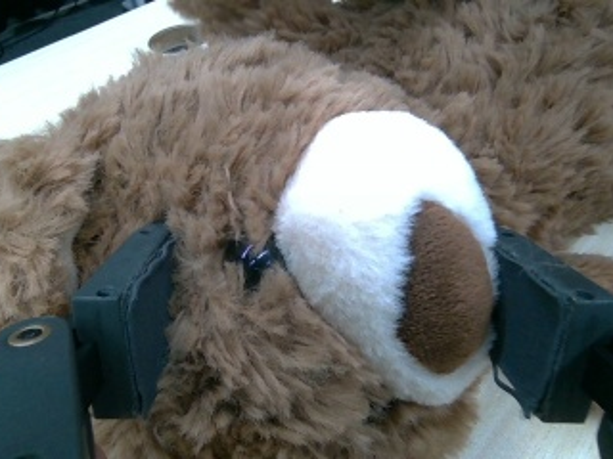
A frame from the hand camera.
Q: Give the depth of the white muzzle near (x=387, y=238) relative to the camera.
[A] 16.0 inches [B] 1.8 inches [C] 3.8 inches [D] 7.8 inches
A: [C]
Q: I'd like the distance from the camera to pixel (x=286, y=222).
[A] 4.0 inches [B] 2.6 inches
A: [A]
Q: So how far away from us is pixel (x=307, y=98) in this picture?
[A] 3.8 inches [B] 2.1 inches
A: [A]
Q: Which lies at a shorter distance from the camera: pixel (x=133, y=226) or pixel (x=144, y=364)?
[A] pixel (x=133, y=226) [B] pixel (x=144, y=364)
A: [B]
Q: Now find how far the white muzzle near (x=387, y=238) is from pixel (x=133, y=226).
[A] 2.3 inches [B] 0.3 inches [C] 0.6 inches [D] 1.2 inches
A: [A]
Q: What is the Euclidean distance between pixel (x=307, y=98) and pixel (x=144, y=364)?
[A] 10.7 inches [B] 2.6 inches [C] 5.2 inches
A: [B]
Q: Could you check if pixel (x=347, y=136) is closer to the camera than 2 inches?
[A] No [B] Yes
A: [A]
